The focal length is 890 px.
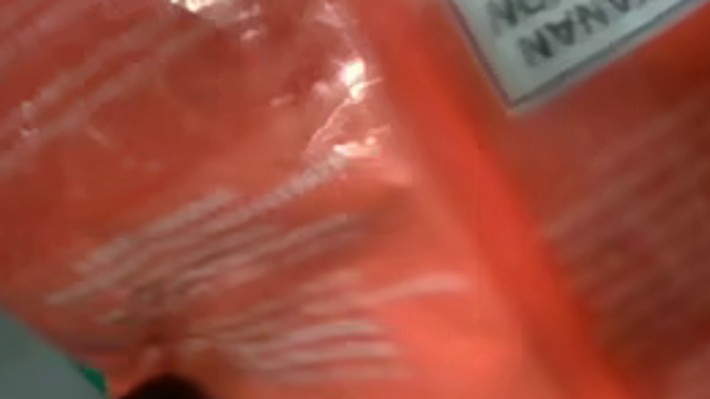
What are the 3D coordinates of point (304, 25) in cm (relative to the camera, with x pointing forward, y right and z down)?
(6.8, -0.4, -1.3)

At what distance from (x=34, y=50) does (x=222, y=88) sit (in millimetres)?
15

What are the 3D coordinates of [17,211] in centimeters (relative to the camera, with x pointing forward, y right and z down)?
(7.9, -2.7, 0.1)

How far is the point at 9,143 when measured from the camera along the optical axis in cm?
7.7

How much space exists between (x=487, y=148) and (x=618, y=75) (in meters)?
0.012

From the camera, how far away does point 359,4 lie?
0.067 metres

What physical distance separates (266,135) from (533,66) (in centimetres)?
2.1

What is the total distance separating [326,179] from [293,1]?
0.014 meters

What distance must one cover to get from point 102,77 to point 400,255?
27 mm

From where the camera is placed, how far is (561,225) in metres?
0.067

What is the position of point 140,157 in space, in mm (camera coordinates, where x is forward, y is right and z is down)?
(74, -16, -4)

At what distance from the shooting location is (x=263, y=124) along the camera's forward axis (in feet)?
0.231

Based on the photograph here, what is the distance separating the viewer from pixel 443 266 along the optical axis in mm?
68

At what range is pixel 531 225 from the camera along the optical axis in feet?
0.219

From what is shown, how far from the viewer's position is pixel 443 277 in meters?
0.069

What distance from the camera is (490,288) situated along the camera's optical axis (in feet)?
0.221

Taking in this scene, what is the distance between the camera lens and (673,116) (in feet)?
0.223
